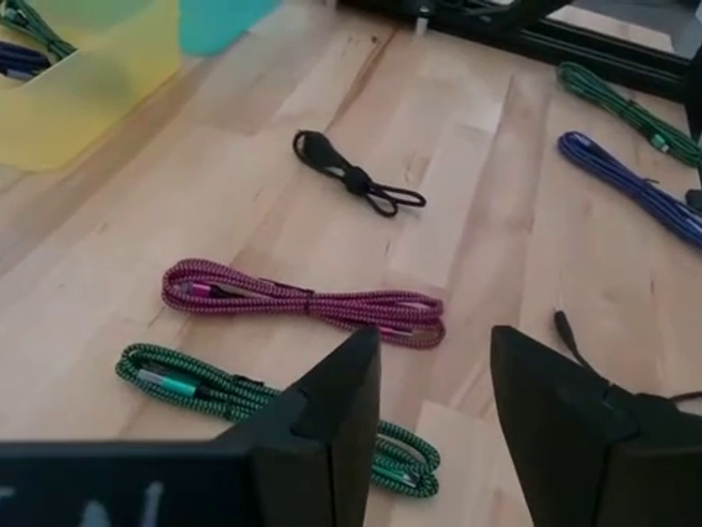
Taking the yellow bin at pixel [27, 123] as the reference, is the teal bin at pixel [218, 21] closer or farther from the camera's point of view?
farther
Could you check whether the gripper is right or left of the yellow bin at pixel [27, 123] in this image?
right
Relative to the photo, should the teal bin at pixel [218, 21] be pushed down or up so it arrives at the yellow bin at pixel [27, 123]?
down
Getting the yellow bin at pixel [27, 123] to the teal bin at pixel [218, 21] means moving it which way on screen, right or left?
right
